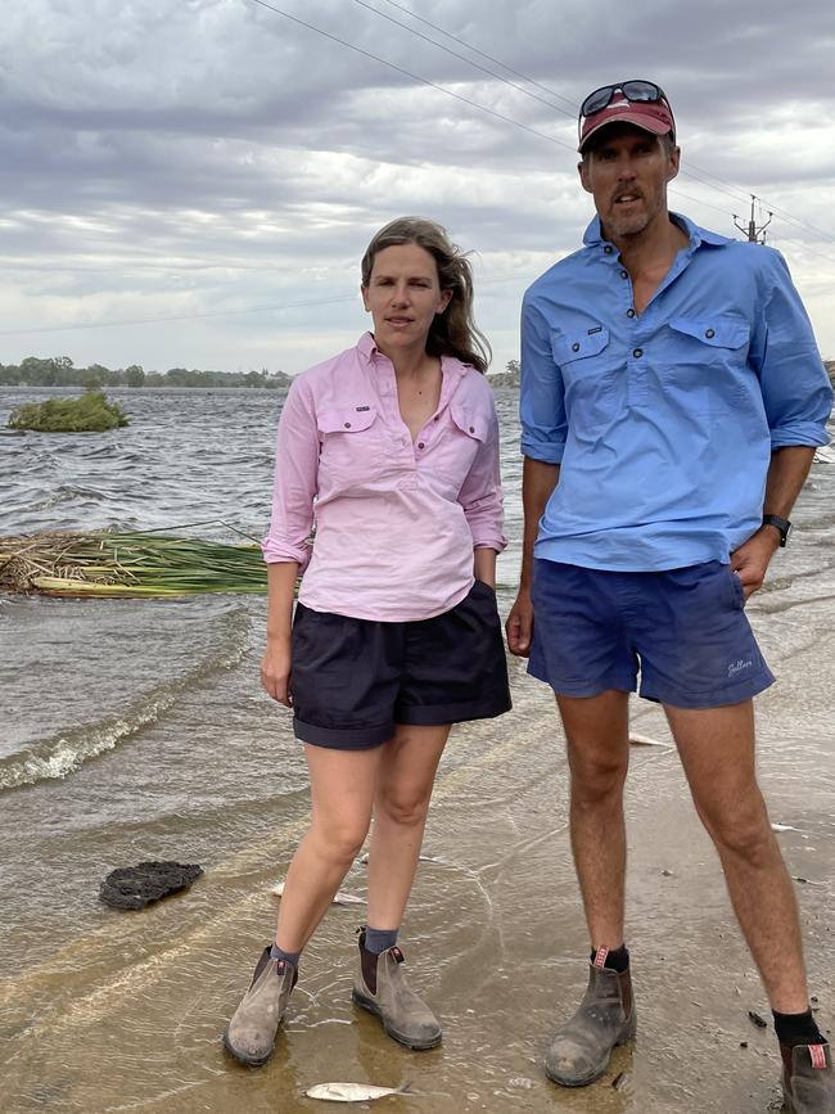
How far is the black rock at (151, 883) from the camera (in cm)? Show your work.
Edges: (98, 896), (203, 872)
Actual size ≈ 37.1 cm
Apparent size = √((203 - 98)² + (896 - 872)²) = 108 px
Focal length ≈ 1190 px
Depth = focal length × actual size / apparent size = 1190 × 37.1 / 108 = 408.8 cm
